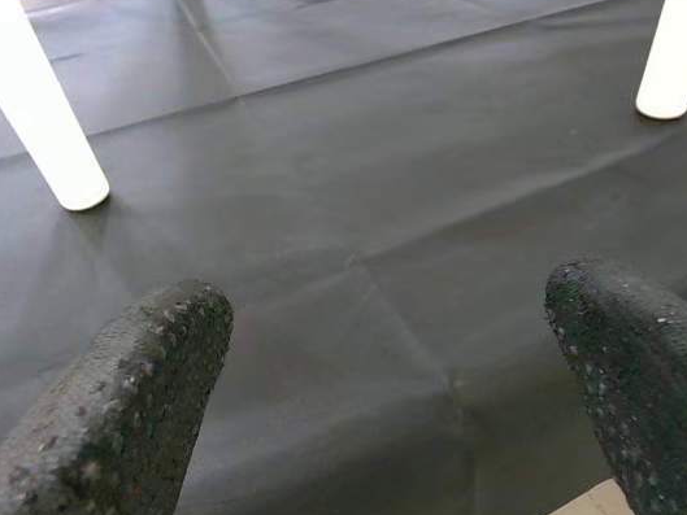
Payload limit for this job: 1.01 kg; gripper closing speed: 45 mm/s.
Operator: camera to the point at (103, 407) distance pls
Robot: 62 mm
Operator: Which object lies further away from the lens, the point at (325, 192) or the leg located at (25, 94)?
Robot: the point at (325, 192)
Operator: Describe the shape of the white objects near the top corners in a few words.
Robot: Long cylinders with rounded ends
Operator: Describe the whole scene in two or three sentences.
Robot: A dark grey, creased sheet covers most of the view, with two white rounded posts coming down onto it near the top corners. Two dark, rough-textured gripper fingers reach in from the lower left and lower right, with nothing held between them. A small tan patch shows at the bottom edge, towards the right.
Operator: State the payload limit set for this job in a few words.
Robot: 1.01 kg
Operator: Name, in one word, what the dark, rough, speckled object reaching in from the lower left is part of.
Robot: Gripper
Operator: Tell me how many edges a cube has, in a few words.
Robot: Twelve edges
